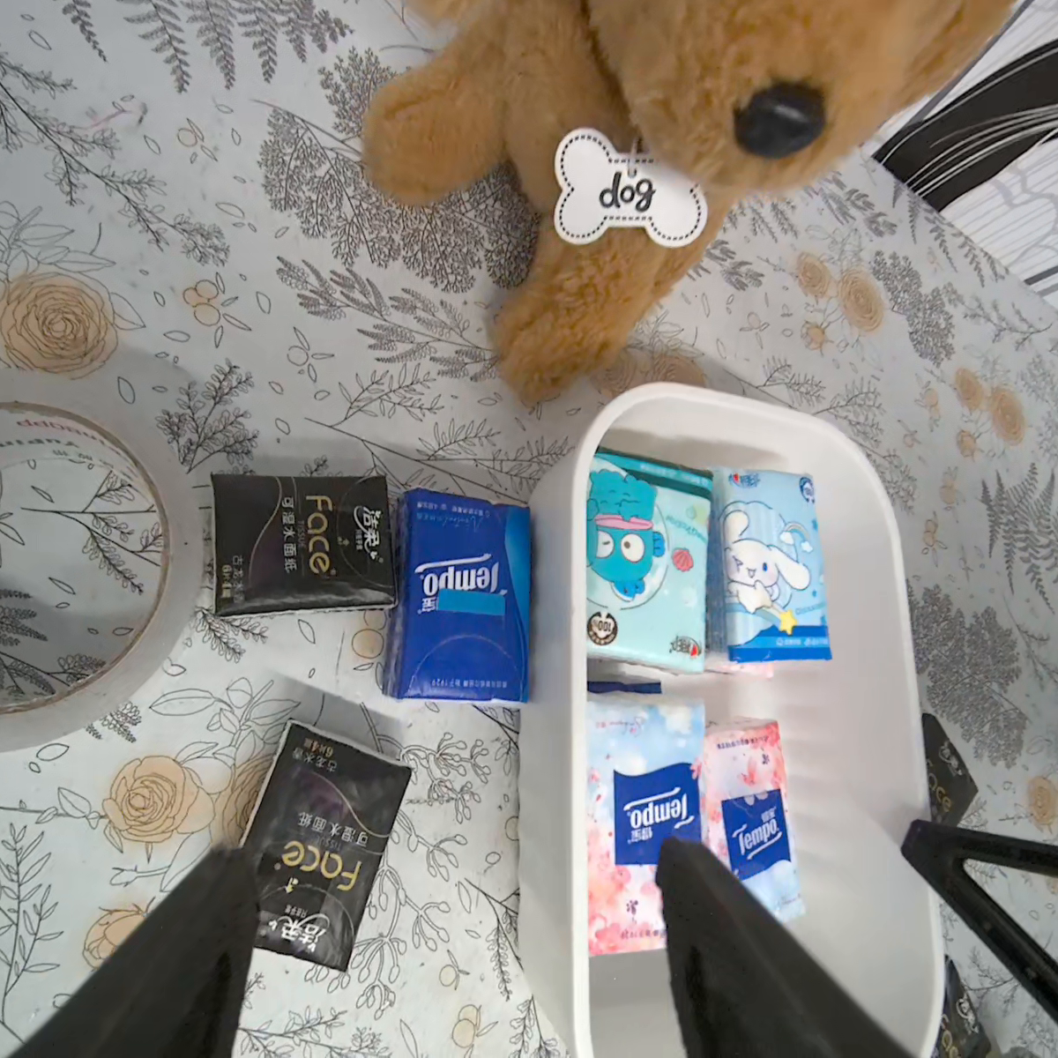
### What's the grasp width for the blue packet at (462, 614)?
Around 5.2 centimetres

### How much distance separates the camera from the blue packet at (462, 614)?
Around 22.2 centimetres

